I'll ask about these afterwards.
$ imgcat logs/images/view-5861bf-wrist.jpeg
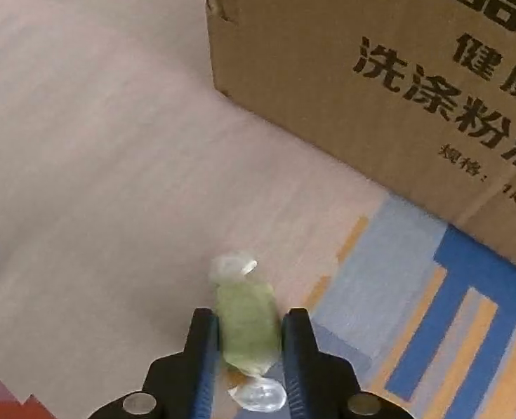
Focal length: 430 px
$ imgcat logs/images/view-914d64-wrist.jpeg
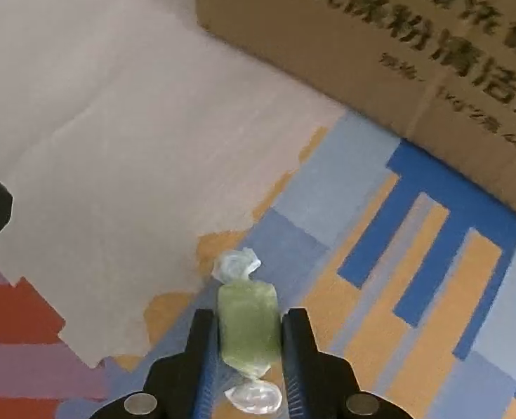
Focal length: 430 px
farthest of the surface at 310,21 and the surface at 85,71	the surface at 85,71
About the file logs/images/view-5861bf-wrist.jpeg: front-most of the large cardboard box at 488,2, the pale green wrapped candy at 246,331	the large cardboard box
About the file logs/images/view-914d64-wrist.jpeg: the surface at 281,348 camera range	117 mm
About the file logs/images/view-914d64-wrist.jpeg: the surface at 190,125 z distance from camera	164 mm
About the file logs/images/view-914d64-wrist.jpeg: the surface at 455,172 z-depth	156 mm
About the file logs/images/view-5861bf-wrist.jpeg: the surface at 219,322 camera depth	122 mm
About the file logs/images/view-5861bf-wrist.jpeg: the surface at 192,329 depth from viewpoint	108 mm
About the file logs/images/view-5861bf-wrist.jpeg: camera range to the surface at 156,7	192 mm
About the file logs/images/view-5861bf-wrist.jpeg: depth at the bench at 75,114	164 mm
